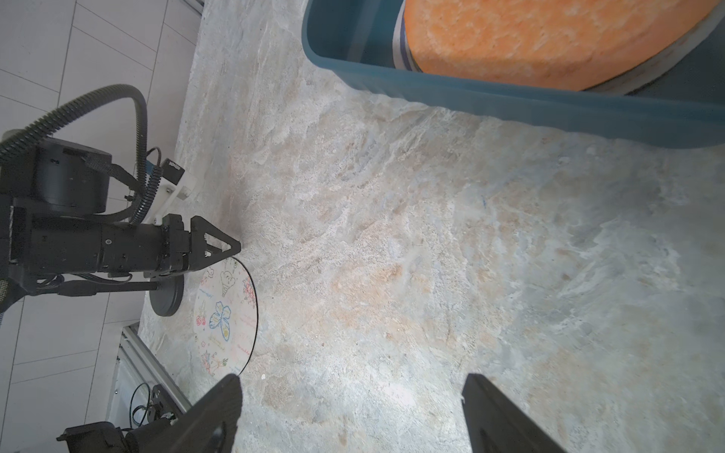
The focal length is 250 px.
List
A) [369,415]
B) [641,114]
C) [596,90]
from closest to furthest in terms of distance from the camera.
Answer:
[641,114] < [596,90] < [369,415]

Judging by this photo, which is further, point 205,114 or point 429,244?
point 205,114

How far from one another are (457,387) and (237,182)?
0.414 meters

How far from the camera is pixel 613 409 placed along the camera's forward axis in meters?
0.172

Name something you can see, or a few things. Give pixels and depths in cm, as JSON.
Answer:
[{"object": "marbled tabletop", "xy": [392, 234], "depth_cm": 27.1}]

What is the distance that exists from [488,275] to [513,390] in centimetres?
8.5

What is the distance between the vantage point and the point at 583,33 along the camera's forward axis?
17.3 centimetres

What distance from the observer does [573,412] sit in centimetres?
18.3

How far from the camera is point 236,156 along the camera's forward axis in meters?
0.441

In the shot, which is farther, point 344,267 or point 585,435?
point 344,267

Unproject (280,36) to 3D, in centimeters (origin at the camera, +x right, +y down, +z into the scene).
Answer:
(-11.6, -29.5, 40.2)

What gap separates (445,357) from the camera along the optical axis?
232mm

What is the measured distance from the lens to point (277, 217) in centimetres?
37.0

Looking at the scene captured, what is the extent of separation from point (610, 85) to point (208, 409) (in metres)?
0.285

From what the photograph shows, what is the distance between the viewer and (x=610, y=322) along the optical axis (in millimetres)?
176

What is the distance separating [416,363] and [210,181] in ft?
1.494

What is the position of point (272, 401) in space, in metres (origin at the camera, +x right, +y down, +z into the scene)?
(-0.109, 0.208, 0.343)

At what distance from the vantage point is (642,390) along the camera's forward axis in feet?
0.545
